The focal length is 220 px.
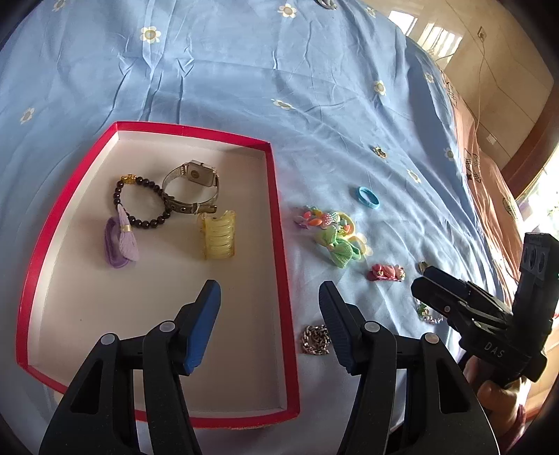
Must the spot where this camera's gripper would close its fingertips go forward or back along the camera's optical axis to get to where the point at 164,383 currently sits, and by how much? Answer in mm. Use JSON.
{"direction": "back", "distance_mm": 84}

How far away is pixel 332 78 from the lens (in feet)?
1.373

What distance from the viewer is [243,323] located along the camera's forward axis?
0.153m

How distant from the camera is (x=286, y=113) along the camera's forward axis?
351 mm

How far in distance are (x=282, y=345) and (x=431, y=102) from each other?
81.6 cm

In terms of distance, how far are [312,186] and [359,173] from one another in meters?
0.095

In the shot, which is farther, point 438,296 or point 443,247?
point 443,247

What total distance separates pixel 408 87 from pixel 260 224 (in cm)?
72.5

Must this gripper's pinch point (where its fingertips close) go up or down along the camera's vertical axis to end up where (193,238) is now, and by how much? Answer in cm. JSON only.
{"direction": "up", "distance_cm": 2.8}

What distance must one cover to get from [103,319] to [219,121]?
28.7 centimetres

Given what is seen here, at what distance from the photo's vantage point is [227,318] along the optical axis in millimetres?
152

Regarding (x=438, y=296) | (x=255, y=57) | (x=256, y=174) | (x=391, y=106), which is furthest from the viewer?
(x=391, y=106)

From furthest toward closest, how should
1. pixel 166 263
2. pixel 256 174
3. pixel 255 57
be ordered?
pixel 255 57 → pixel 256 174 → pixel 166 263

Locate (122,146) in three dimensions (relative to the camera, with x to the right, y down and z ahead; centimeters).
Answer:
(-18.5, -10.6, 21.1)

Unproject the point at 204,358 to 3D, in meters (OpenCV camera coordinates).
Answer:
(-0.046, 0.091, 0.129)

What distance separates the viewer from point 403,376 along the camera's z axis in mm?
143

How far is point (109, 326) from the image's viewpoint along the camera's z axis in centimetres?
11.6

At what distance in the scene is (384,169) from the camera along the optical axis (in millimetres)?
343

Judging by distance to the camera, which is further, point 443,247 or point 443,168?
point 443,168

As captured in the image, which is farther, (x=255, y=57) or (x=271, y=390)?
(x=255, y=57)

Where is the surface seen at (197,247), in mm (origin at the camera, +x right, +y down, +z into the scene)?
(-62, 15, 178)

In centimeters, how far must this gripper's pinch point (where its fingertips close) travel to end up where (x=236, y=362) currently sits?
6.5

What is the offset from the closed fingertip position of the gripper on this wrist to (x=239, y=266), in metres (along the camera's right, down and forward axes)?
(-0.025, -0.004, 0.049)

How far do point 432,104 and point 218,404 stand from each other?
87.7cm

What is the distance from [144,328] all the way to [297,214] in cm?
18.6

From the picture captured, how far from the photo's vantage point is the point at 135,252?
0.147 metres

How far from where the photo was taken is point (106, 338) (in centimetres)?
6.1
